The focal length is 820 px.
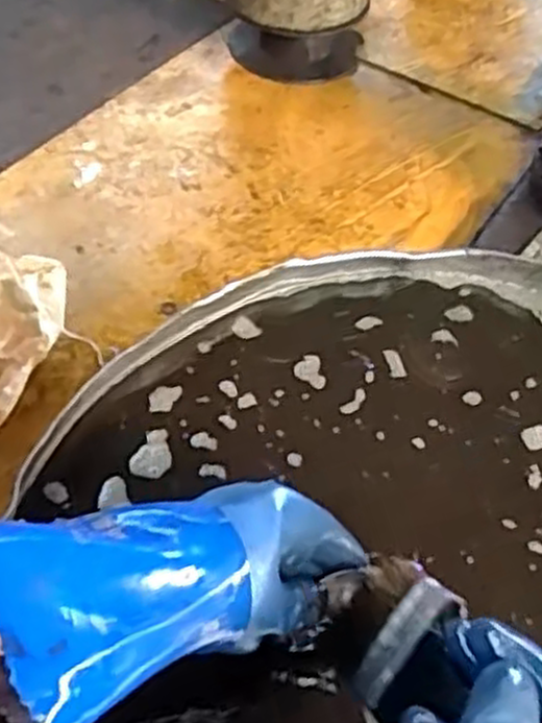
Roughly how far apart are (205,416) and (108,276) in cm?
66.8

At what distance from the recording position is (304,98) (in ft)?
4.670

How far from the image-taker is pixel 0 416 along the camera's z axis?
966 mm

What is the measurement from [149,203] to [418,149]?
45.7 centimetres

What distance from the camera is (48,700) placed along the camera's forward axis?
351 millimetres

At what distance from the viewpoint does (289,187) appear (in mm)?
1308

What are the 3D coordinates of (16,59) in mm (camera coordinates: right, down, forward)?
(-445, -526, 1434)

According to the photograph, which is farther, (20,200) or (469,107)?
(469,107)

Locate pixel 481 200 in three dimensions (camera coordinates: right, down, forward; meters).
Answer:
(0.336, -0.256, 1.286)

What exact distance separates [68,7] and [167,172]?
0.529m

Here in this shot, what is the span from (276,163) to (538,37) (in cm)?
64.9

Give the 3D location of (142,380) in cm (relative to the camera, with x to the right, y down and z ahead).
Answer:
(-9.4, 1.3, 61.8)

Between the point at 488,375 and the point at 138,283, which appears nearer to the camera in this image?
the point at 488,375

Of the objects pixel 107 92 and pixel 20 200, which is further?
pixel 107 92

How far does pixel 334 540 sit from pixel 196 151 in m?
0.989

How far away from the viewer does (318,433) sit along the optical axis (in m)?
0.579

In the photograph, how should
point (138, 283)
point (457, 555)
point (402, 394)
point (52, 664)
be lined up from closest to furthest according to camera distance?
1. point (52, 664)
2. point (457, 555)
3. point (402, 394)
4. point (138, 283)

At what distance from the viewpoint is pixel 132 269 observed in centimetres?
121.1

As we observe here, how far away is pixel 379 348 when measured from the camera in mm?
624

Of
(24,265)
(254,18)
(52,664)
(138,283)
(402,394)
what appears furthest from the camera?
(254,18)

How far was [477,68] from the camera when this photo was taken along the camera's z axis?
1.499m

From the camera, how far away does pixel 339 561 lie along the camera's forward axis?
489 millimetres

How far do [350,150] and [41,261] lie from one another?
575 millimetres
